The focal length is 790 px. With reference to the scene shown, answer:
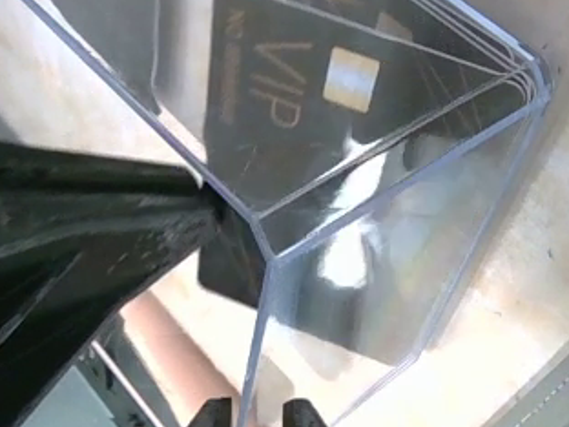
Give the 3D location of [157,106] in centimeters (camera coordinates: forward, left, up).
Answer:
(24.4, 3.9, 3.2)

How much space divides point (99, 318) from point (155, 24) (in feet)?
0.308

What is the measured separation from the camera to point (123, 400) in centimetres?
42.5

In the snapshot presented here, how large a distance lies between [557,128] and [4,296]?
3.98 inches

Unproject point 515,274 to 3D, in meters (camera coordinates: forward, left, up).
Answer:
(0.157, -0.046, -0.012)

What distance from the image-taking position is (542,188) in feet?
0.470

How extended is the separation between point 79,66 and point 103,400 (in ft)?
0.809

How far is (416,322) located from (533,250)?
0.143 ft

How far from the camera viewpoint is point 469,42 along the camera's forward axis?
13.9 centimetres

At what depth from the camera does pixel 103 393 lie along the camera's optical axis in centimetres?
45.3

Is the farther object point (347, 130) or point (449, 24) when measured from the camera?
point (347, 130)

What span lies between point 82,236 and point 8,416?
41 mm

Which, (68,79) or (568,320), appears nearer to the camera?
(568,320)

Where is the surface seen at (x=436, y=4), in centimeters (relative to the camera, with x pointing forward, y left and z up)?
(14.3, -2.7, 3.6)

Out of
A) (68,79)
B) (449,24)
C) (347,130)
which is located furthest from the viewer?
(68,79)

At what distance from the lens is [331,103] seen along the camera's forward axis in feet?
0.566

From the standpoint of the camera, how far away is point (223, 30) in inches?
7.77

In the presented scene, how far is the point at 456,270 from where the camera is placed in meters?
0.169

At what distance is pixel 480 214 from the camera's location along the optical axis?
0.514 feet

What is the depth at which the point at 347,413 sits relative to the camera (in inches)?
9.30

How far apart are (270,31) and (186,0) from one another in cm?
3.3

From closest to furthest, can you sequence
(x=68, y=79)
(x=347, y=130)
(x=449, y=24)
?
(x=449, y=24), (x=347, y=130), (x=68, y=79)
